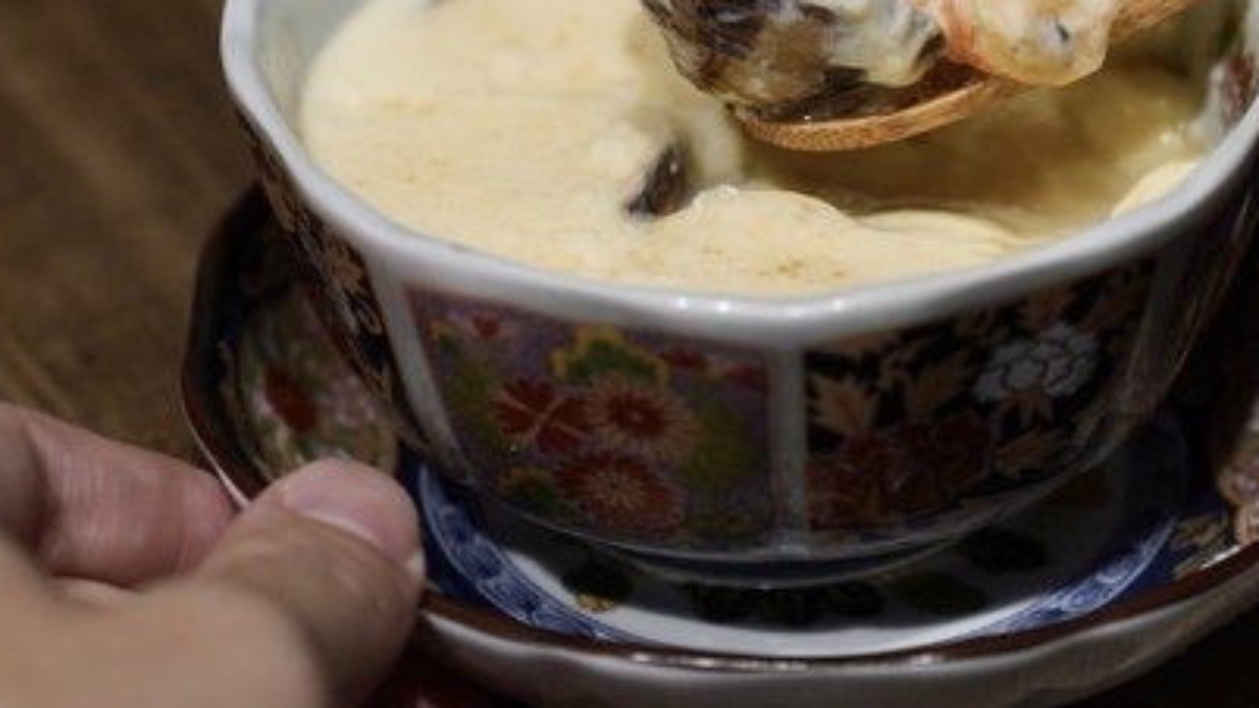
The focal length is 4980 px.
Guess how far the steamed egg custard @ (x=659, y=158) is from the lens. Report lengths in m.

Depth: 0.528 meters.

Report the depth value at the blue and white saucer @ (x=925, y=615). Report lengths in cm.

The camera is 53.1 centimeters from the blue and white saucer @ (x=925, y=615).

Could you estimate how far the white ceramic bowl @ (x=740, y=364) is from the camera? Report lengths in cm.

48.7 centimeters or so.

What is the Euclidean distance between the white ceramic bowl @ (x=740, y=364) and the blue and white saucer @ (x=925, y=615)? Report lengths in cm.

Approximately 5.7 centimeters.

